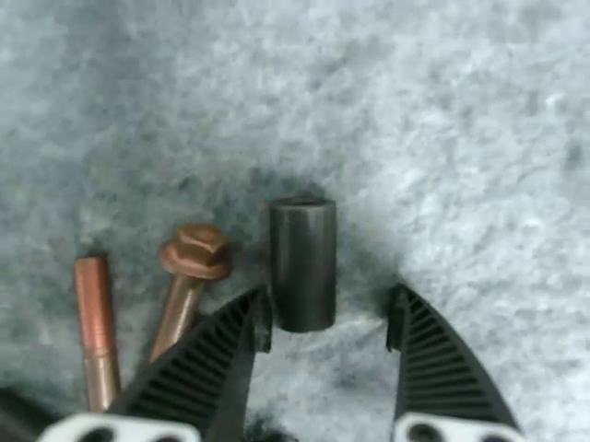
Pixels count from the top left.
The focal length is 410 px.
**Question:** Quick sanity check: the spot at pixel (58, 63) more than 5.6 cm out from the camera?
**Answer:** yes

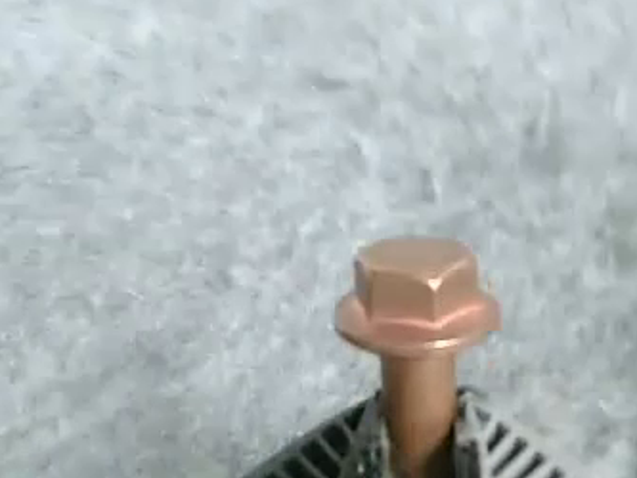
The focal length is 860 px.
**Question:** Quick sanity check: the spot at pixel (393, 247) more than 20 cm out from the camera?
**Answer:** no

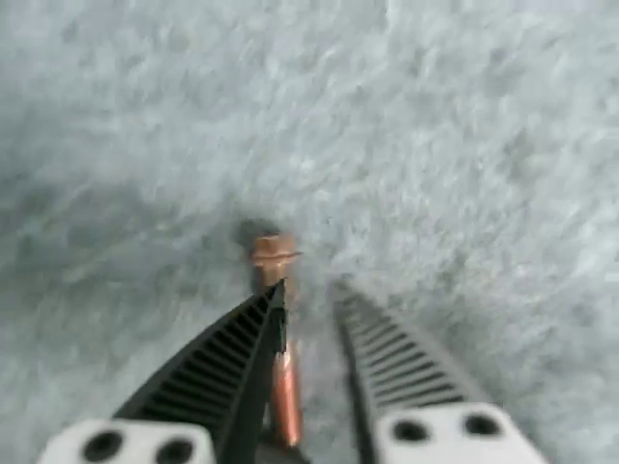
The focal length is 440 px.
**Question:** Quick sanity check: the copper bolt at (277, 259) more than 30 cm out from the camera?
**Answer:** no

